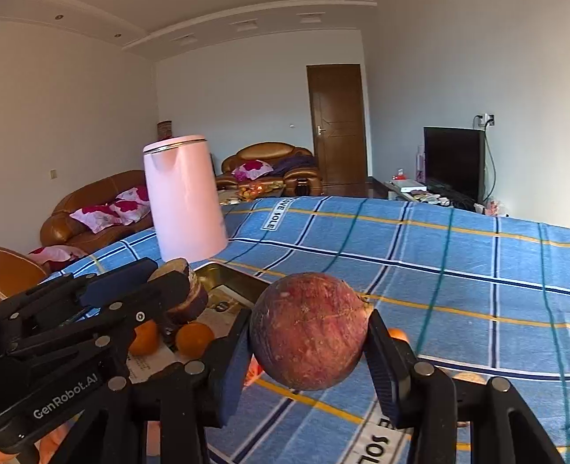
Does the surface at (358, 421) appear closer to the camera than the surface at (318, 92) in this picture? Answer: yes
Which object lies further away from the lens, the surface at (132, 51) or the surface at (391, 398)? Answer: the surface at (132, 51)
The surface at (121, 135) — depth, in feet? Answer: about 10.6 ft
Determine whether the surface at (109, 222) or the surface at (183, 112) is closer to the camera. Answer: the surface at (109, 222)
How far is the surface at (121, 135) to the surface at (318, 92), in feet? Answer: about 10.2 ft
